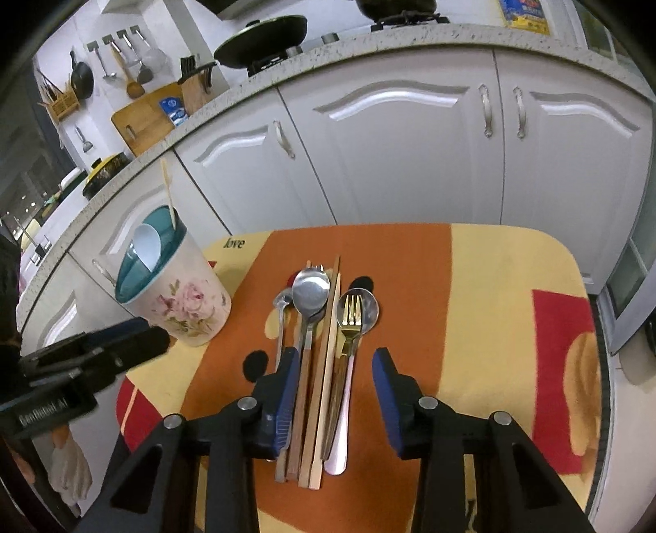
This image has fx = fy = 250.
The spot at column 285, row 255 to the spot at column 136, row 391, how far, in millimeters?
307 mm
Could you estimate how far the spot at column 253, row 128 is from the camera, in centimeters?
51.0 cm
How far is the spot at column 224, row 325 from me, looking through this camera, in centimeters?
29.0 cm
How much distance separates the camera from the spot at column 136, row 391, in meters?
0.271 m
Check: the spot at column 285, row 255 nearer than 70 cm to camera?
Yep
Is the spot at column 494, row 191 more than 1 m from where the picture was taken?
Nope
